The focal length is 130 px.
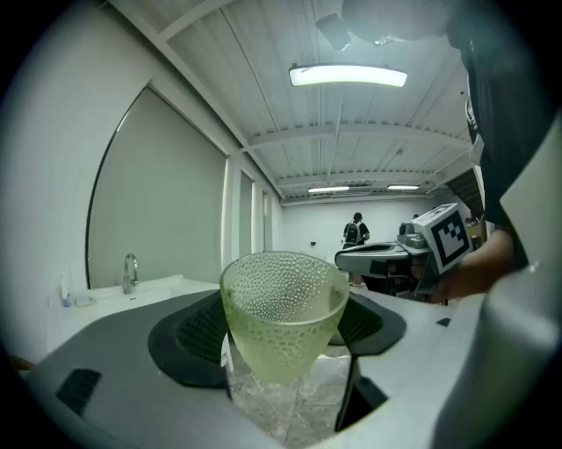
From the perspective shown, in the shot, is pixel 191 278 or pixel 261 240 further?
pixel 261 240

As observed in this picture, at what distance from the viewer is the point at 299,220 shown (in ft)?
15.430

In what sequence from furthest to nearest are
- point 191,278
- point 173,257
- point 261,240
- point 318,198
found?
point 318,198 > point 261,240 > point 191,278 > point 173,257

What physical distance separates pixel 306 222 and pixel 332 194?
137.3cm

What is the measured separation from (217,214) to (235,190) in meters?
0.512

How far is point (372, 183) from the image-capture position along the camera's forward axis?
3.887 metres

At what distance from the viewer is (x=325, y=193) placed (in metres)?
4.481

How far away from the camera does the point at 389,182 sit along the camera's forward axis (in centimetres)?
369.1

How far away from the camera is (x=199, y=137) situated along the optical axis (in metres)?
1.423

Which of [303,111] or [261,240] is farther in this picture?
[261,240]

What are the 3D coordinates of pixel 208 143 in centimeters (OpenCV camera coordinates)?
(-106.5, -115.8, 160.4)

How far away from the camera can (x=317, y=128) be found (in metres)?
1.860

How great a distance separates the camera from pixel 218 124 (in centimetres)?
153.1

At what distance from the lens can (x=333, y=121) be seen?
5.800 ft

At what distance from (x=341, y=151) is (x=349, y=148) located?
0.181 metres

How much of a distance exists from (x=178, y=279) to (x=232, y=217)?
1.165 metres

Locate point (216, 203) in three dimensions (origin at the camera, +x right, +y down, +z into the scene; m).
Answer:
(-0.955, -0.293, 1.800)

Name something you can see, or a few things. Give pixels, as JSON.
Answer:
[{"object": "glass", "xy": [283, 321]}]
